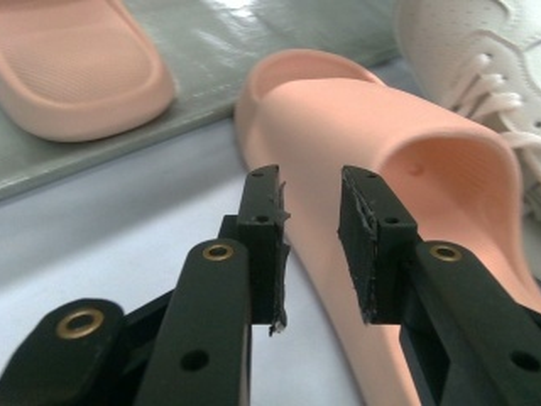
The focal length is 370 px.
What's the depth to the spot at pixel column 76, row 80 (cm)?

about 19 centimetres

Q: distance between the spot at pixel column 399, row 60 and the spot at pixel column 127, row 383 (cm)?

about 31 centimetres

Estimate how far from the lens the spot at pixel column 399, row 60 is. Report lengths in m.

about 0.30 metres

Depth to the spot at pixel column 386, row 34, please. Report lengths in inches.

about 13 inches

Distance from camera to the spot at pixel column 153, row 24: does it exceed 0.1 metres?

yes

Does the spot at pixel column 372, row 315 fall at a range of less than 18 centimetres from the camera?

yes

